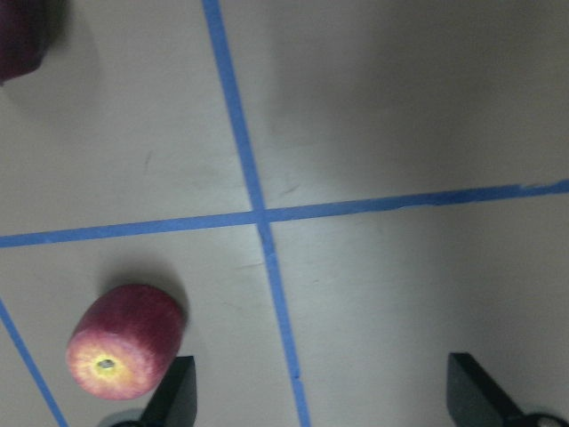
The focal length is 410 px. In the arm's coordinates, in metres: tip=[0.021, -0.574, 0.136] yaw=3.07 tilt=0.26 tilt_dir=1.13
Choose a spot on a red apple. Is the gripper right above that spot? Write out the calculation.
Red apple: pixel (125, 342)
Spot straight below the gripper: (323, 225)
Error right in the picture ≈ -0.140 m
Error up in the picture ≈ -0.075 m
Picture right, in the arm's axes = (cos(yaw), sin(yaw)) = (cos(3.07), sin(3.07)) = (-0.997, 0.072)
Picture up, in the arm's axes = (-sin(yaw), cos(yaw)) = (-0.072, -0.997)
Move = error right × picture right + error up × picture up = -0.140 × (-0.997, 0.072) + (-0.075) × (-0.072, -0.997) = (0.145, 0.065) m
Goal = tip + move = (0.021, -0.574) + (0.145, 0.065) = (0.166, -0.509) m
Length of the move = √(0.145² + 0.065²) = 0.159 m
Lined up (within 0.02 m)? 0.159 ≥ 0.02, so no
